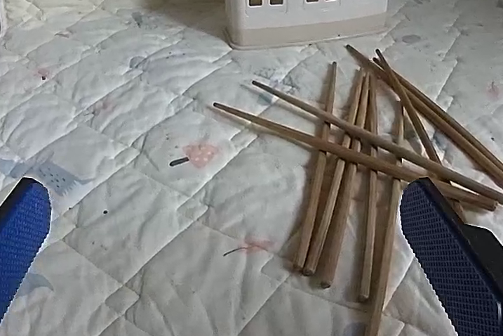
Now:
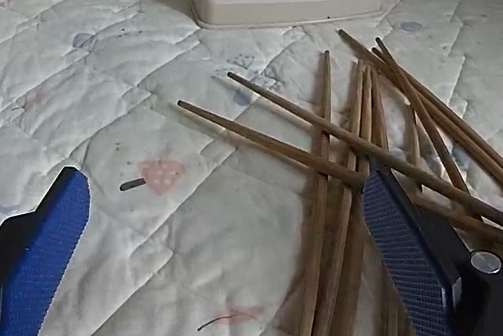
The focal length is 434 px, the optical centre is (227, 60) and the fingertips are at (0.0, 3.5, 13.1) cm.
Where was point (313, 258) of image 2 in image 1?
[310, 209]
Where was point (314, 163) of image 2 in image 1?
[316, 143]
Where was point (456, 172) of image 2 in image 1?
[433, 150]
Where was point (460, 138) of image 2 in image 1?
[441, 124]
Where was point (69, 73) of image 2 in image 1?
[128, 87]
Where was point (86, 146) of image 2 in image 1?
[144, 137]
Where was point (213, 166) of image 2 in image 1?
[240, 148]
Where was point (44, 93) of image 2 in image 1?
[109, 102]
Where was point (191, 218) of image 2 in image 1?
[222, 183]
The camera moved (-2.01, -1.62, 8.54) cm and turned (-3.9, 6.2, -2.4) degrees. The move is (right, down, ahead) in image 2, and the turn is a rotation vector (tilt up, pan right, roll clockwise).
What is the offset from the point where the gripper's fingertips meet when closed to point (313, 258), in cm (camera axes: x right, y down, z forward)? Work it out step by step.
Same point in image 1: (310, 209)
Lens distortion: too large to triangulate
Depth by eye ≈ 19.0 cm
Right of the camera ≈ 4.1 cm
Down from the camera ≈ 9.5 cm
Offset = (right, down, depth) − fingertips = (4.1, 9.5, 19.0) − (0.0, 3.5, 13.1) = (4.1, 6.0, 5.9) cm
Between the fingers? no
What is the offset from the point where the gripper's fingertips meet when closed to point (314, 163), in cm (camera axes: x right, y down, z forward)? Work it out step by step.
Same point in image 1: (316, 143)
Lens distortion: small
Without the rotation = (316, 143) rotated by (3.9, -6.2, 2.4) degrees = (264, 114)
Shift in x = 264 − 314 = -50 px
Pixels from centre = 264 − 227 = 37 px
Depth = (focal length × move right − pixels from centre × move ahead) ÷ shift = (434 × (-2.01) − 37 × 8.54) ÷ (-50) = (-872.34 − 315.98) ÷ (-50) = -1188.32 ÷ (-50) = 23.8 cm
Right of the camera ≈ 5.0 cm
Down from the camera ≈ 5.8 cm
Offset = (right, down, depth) − fingertips = (5.0, 5.8, 23.8) − (0.0, 3.5, 13.1) = (5.0, 2.3, 10.7) cm
Between the fingers? no
